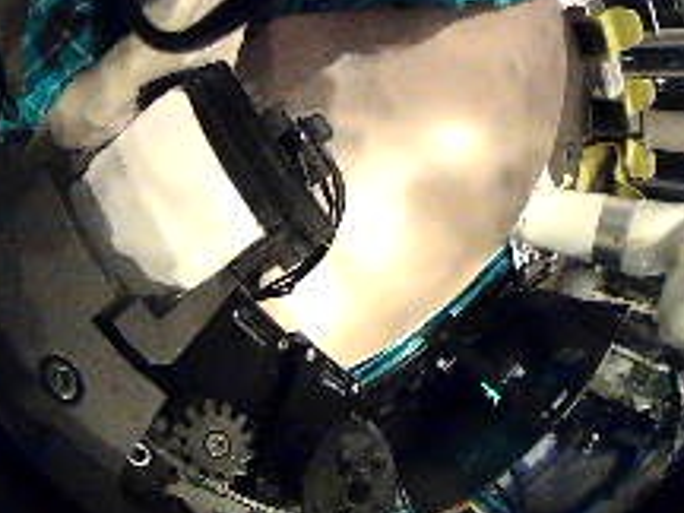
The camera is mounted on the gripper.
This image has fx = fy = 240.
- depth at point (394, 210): 153 millimeters.
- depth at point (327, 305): 165 millimeters.
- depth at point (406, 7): 95 millimeters.
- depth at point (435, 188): 158 millimeters.
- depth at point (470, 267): 206 millimeters.
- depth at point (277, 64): 94 millimeters.
